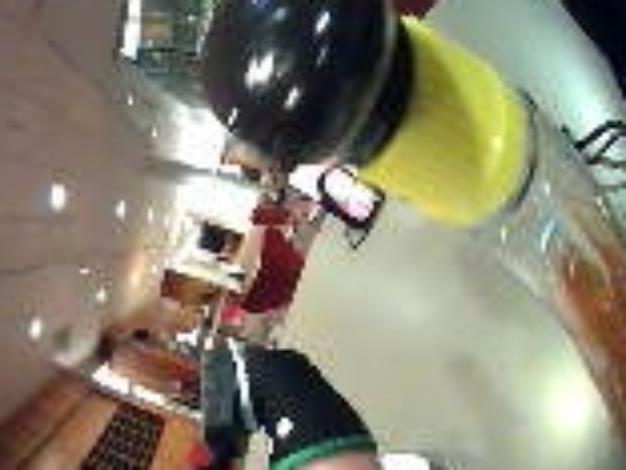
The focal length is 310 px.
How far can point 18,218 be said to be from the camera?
6.640ft

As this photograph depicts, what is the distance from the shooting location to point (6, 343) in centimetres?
197.0

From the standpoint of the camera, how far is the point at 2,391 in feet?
6.29

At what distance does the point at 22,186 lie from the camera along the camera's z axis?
201.8cm

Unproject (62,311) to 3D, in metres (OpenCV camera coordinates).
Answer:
(-3.271, 0.952, 3.151)

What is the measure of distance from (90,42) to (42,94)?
1.07m

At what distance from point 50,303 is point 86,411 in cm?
181.9

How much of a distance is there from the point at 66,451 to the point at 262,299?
3.39 m

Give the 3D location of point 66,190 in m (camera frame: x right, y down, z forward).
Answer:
(-2.670, -0.667, 2.825)

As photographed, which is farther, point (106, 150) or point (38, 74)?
point (106, 150)

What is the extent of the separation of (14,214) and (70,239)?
120.3 cm

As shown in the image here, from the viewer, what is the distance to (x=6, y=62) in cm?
154.3

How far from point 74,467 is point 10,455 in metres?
0.82

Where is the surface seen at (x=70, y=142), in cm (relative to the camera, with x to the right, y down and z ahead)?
(-248.4, -120.9, 274.2)

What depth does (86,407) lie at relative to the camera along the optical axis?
317.5cm

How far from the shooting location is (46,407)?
104.72 inches

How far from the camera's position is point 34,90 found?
6.450ft

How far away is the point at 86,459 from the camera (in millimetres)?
2367

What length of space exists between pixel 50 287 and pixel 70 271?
0.48 meters
